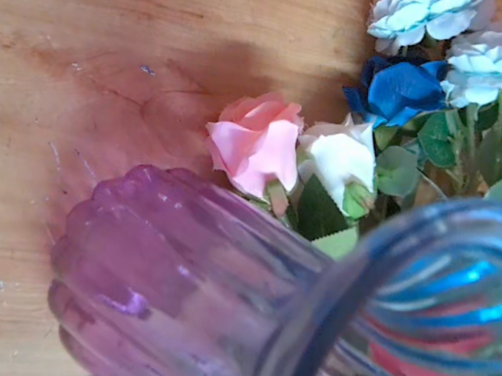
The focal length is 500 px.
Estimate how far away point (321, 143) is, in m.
0.30
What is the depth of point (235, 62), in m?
0.32
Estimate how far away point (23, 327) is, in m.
0.26
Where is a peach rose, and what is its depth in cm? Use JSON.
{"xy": [256, 128], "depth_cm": 26.9}
